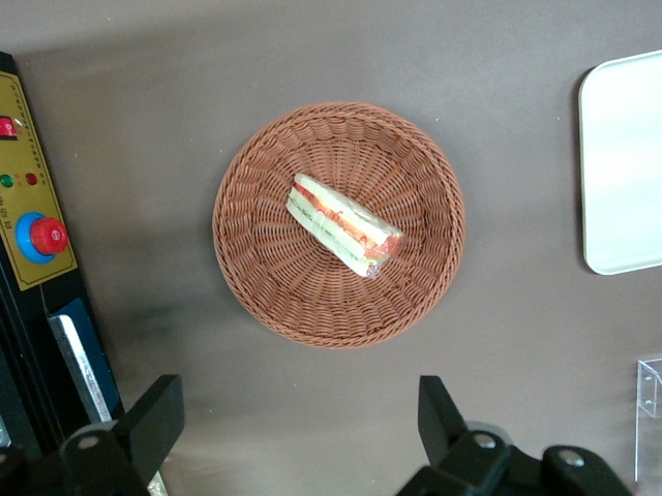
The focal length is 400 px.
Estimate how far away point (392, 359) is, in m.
0.57
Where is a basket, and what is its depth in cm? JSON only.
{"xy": [336, 305], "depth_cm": 53.8}
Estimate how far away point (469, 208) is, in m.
0.51
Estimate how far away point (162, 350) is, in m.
0.55
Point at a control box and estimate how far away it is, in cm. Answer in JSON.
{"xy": [36, 218], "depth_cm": 43.6}
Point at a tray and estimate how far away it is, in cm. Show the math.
Location: (622, 165)
Edges: (620, 59), (620, 273)
Apparent size = 273 - 59 = 214 px
Physical size ~ 26.6 cm
Depth = focal length * physical size / apparent size = 400 * 26.6 / 214 = 49.7 cm
